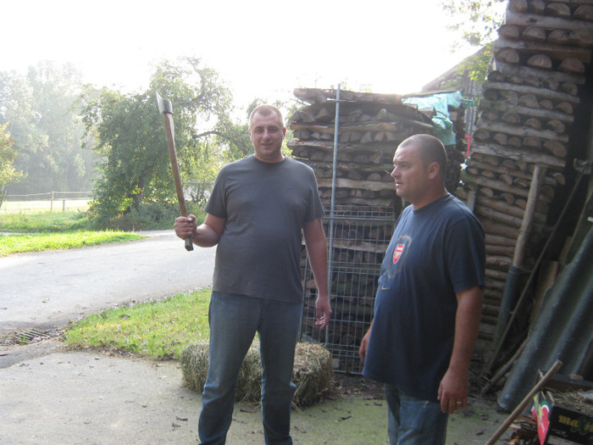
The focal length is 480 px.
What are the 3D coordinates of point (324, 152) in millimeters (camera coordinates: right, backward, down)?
(318, -5375, -789)

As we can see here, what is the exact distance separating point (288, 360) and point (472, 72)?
11778mm

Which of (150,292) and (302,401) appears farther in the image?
(150,292)

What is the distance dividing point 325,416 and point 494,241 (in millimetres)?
2469

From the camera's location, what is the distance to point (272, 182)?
111 inches

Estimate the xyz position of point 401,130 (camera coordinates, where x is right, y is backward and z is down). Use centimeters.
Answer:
(109, -499, -96)

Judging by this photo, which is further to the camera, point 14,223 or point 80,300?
point 14,223

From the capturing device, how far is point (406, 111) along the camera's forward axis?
16.8 ft

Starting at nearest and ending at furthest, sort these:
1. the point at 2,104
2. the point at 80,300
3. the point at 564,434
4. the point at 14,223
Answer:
the point at 564,434
the point at 80,300
the point at 14,223
the point at 2,104

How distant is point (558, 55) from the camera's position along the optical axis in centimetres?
458

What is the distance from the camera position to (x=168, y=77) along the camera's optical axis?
22.4m

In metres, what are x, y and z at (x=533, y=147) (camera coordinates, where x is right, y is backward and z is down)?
(2.31, -4.67, -0.73)

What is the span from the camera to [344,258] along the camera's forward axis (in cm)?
520

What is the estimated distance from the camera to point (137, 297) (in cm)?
827

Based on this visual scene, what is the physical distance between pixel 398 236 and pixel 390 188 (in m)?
2.83

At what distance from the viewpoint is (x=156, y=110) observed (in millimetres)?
20656

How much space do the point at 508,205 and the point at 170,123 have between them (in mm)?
3497

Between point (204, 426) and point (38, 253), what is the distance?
11.3m

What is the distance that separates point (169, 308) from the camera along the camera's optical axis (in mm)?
7230

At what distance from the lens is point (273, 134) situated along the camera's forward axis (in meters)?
2.82

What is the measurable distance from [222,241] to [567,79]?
3.79 m

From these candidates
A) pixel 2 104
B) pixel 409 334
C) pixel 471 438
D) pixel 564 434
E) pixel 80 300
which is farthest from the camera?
pixel 2 104

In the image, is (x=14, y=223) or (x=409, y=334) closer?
(x=409, y=334)
